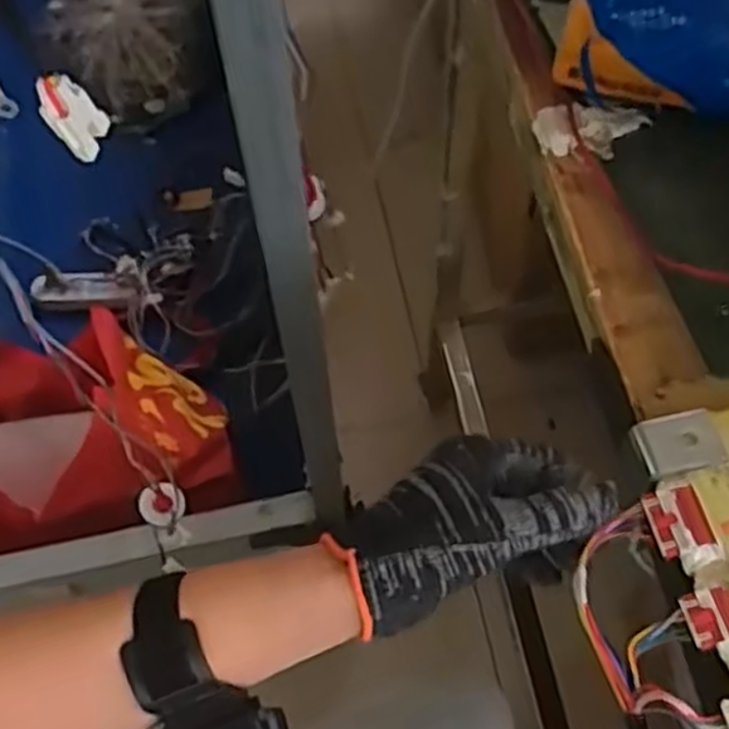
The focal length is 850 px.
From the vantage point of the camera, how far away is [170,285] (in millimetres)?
1343

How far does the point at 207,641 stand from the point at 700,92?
0.437m

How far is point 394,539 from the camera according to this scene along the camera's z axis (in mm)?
370

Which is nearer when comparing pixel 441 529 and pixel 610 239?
pixel 441 529

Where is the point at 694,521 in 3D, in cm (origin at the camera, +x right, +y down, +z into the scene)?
(15.4, 7.4, 38.7)

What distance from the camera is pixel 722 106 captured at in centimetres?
54.1

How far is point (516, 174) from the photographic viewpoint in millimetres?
1099

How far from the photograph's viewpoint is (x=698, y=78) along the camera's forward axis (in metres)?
0.535

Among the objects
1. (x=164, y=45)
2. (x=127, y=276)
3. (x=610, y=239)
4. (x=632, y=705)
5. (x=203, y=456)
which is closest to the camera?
(x=632, y=705)

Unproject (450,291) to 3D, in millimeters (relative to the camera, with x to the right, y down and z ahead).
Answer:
(114, -94, 1129)

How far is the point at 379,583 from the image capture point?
36.5 centimetres

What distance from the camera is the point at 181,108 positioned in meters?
1.561

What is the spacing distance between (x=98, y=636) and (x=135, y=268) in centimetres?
100.1

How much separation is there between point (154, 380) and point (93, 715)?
0.695 m

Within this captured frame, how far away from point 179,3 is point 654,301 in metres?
1.412

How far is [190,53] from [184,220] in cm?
35.1

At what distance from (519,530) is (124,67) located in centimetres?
140.3

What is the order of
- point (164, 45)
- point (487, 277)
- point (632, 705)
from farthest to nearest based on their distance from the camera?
1. point (164, 45)
2. point (487, 277)
3. point (632, 705)

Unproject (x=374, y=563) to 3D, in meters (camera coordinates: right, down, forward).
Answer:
(0.005, 0.087, 0.366)

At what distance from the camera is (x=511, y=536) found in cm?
37.1

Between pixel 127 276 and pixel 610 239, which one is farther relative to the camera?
pixel 127 276

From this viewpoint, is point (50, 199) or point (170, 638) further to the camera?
point (50, 199)

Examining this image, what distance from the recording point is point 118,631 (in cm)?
38.0
